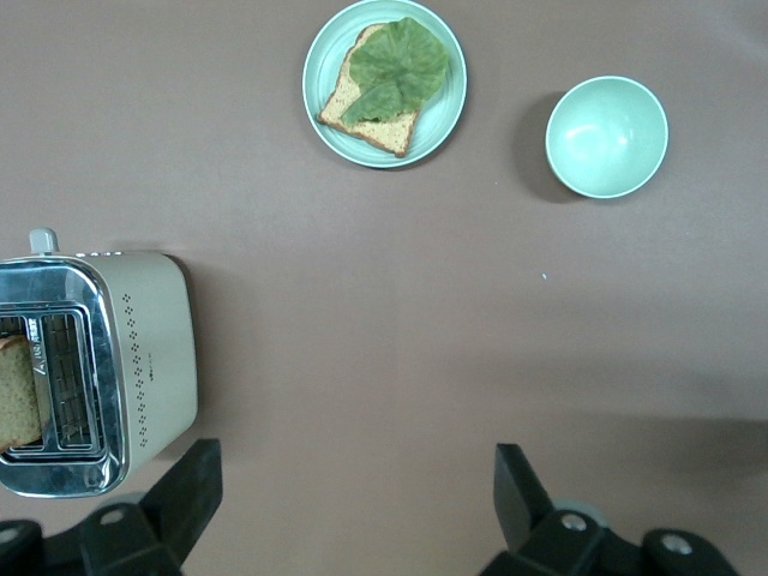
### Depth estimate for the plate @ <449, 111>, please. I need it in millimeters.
Looks like 566mm.

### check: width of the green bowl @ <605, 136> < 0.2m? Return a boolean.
true

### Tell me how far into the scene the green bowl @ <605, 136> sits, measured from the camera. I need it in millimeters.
It's 560mm away.

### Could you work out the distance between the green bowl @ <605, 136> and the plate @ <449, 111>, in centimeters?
I get 19.1cm.

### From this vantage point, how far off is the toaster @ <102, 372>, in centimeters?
46.5cm or so.

